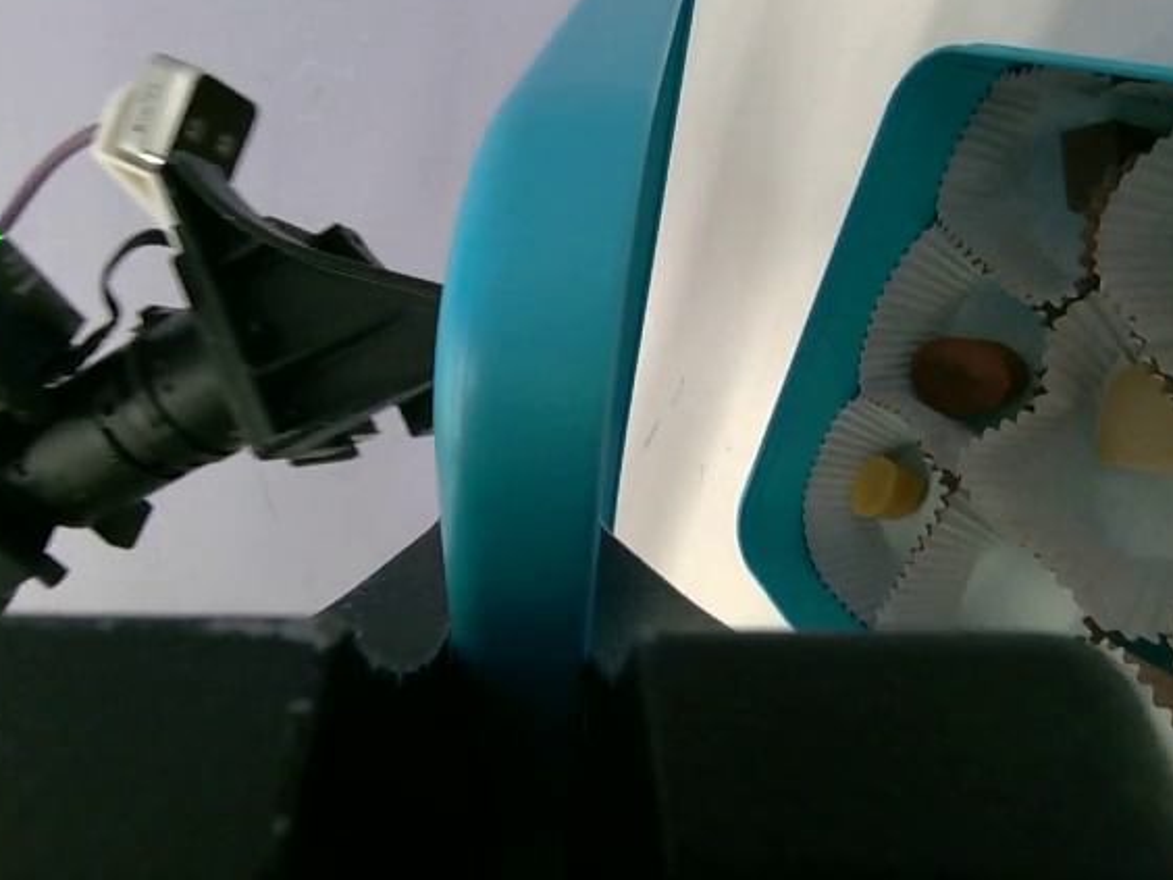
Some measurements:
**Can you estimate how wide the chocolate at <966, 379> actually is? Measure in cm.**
3.5 centimeters

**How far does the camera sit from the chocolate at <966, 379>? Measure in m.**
0.254 meters

